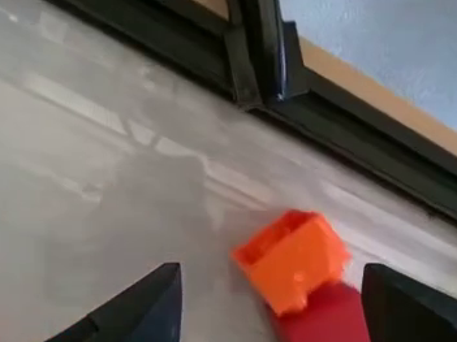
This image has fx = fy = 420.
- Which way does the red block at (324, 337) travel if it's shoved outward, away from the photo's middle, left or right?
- right
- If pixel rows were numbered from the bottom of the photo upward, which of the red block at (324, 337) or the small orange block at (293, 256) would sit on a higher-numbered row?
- the small orange block
